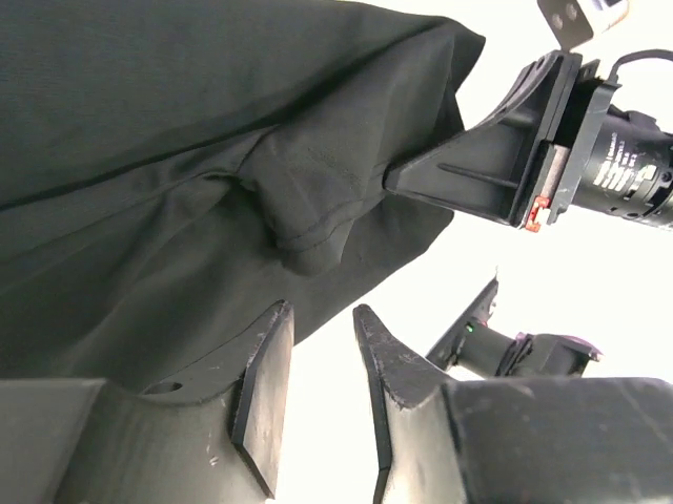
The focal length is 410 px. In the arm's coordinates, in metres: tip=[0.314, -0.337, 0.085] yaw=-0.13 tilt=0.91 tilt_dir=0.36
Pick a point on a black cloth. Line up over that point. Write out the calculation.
Black cloth: at (197, 147)
Spot straight below the gripper: (226, 251)
Offset right in the picture: about -0.003 m
Offset up in the picture: about 0.046 m
Picture right, in the arm's axes = (cos(yaw), sin(yaw)) = (cos(-0.13), sin(-0.13)) = (0.992, -0.130)
Picture up, in the arm's axes = (-sin(yaw), cos(yaw)) = (0.130, 0.992)
Move = offset right * picture right + offset up * picture up = -0.003 * (0.992, -0.130) + 0.046 * (0.130, 0.992) = (0.003, 0.046) m
Goal = tip + move = (0.314, -0.337) + (0.003, 0.046) = (0.317, -0.291) m
Distance to move = sqrt(0.003^2 + 0.046^2) = 0.046 m
Lined up to begin with (within 0.02 m)? 0.046 >= 0.02, so no
